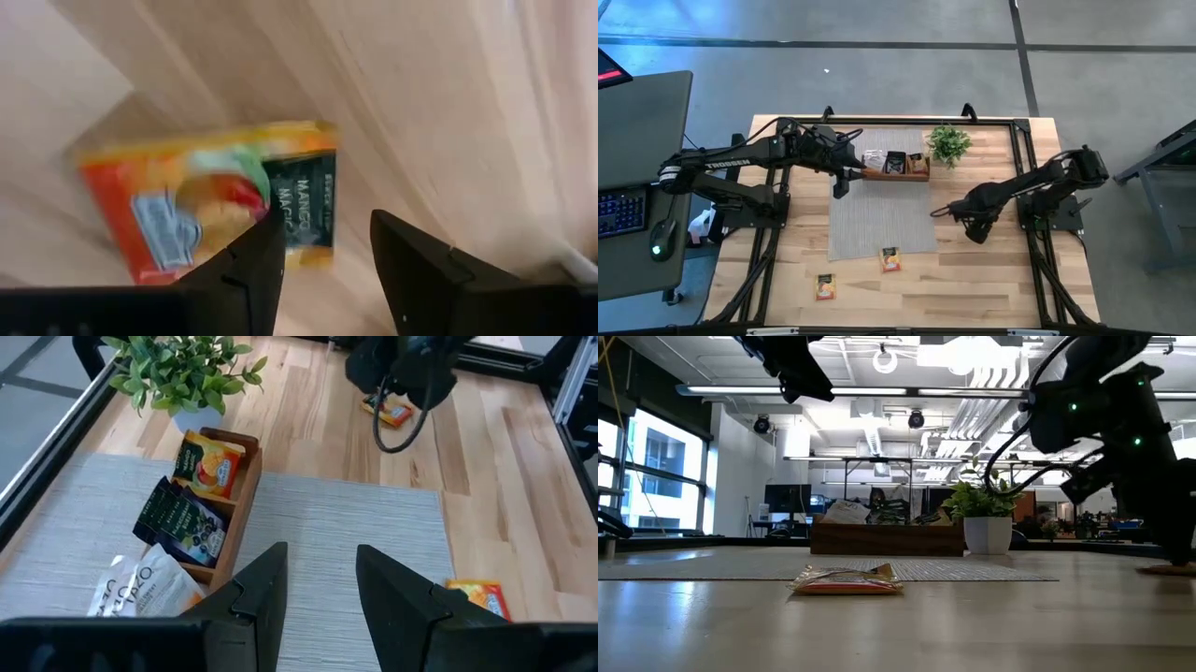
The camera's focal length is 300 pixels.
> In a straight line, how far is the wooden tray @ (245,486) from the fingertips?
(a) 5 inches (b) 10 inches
b
